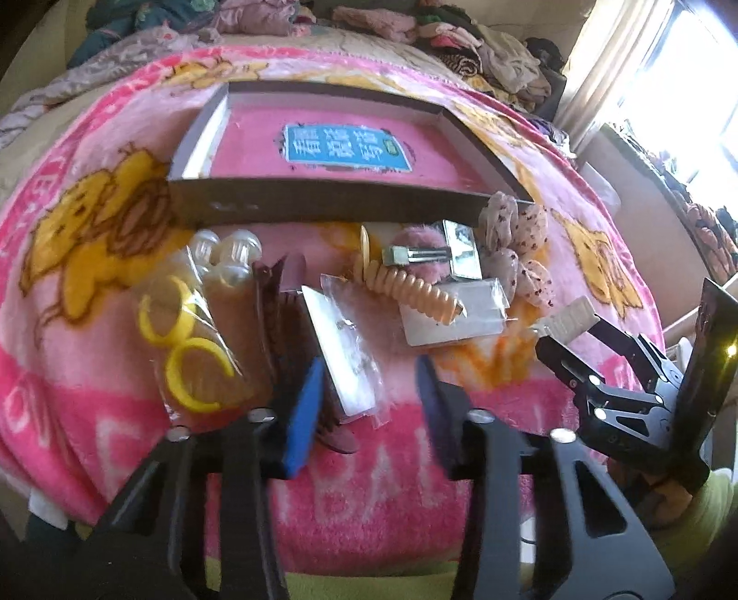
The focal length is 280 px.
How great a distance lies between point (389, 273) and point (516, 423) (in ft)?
0.447

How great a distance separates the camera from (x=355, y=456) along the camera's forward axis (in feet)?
0.434

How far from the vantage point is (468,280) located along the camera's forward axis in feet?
0.621

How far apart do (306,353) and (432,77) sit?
0.870m

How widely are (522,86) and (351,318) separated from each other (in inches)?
73.75

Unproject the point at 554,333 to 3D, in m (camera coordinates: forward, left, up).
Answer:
(0.175, -0.136, -0.029)

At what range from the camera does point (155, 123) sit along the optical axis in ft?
0.716

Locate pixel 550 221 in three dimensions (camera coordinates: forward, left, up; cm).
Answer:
(30.1, -23.2, 9.4)

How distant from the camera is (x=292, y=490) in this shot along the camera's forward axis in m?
0.116

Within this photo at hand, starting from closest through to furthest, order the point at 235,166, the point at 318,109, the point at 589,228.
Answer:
the point at 235,166
the point at 318,109
the point at 589,228

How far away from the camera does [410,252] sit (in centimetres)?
16.4

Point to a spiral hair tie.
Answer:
[411, 291]

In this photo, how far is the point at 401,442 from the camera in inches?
5.57

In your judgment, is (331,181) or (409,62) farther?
(409,62)

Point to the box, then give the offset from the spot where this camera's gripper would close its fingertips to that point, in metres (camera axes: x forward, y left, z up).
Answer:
(323,153), offset (0.113, 0.042, 0.169)

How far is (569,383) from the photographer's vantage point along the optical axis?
13.3 centimetres

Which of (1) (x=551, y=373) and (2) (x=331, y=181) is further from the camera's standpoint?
(1) (x=551, y=373)

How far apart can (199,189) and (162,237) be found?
4.5cm

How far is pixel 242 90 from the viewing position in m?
0.258
